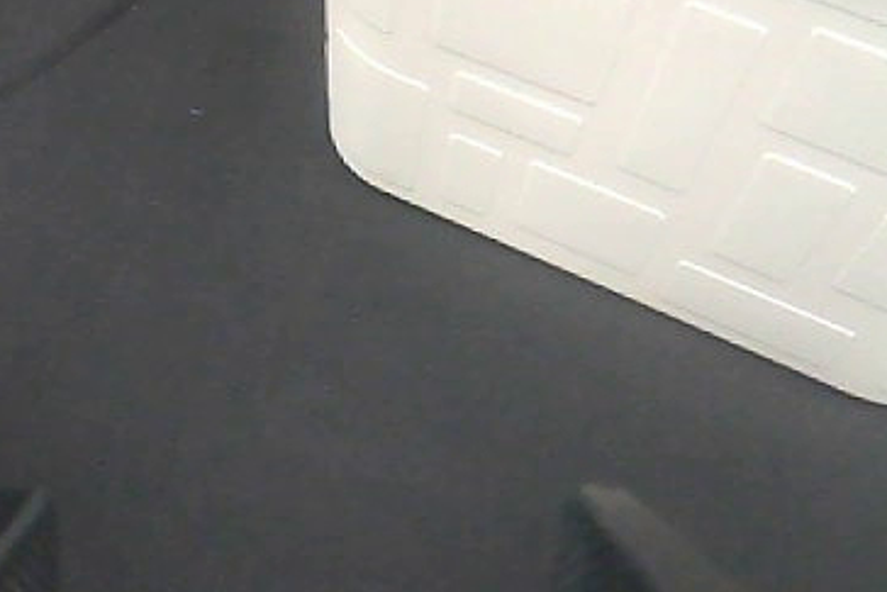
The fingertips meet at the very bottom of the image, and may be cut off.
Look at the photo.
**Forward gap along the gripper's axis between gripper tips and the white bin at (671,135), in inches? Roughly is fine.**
That'd be 7in.

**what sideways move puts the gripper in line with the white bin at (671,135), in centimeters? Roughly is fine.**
Close to 9cm right.

